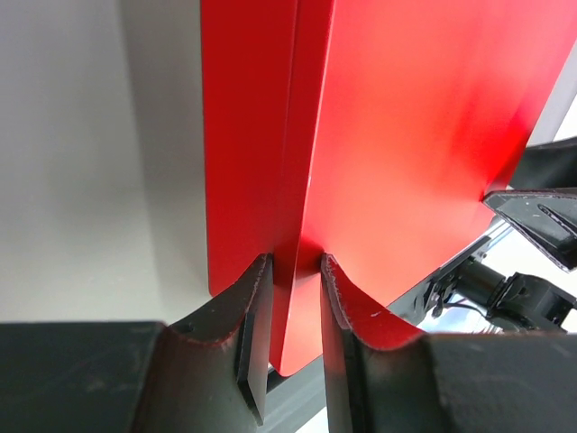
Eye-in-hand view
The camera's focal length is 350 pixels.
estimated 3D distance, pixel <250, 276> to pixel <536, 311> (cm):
50.6
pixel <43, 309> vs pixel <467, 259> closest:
pixel <43, 309>
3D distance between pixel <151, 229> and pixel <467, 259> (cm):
53.0
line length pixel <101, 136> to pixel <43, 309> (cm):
7.8
